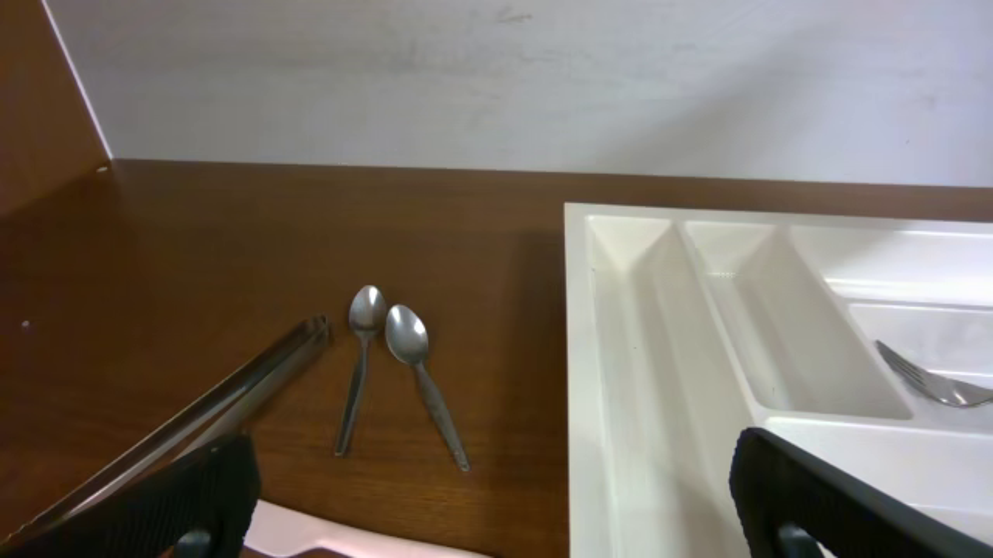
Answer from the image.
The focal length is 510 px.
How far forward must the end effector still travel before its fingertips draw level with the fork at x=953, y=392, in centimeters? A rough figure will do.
19 centimeters.
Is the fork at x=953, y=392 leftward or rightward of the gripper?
Right.
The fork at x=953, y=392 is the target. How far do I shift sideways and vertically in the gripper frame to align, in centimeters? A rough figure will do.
Right: 29 centimeters / down: 13 centimeters.
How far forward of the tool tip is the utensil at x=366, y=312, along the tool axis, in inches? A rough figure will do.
10 inches.
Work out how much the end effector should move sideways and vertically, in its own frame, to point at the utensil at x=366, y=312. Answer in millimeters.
Left: 98 millimeters / down: 115 millimeters.
